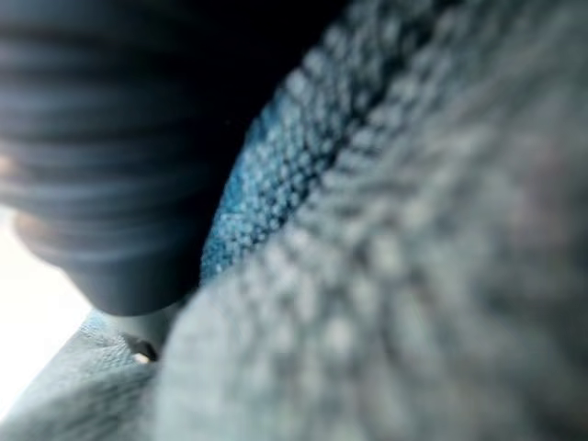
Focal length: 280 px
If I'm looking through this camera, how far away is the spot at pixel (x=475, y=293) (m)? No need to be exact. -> around 0.04m
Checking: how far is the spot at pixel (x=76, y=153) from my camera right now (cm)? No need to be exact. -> around 8cm
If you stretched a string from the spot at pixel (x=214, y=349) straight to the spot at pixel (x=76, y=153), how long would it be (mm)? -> around 66mm
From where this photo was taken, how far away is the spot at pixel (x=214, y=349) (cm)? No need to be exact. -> around 5cm
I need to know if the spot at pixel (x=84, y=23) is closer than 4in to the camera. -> yep
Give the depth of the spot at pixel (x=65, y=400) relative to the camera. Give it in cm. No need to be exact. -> around 7cm
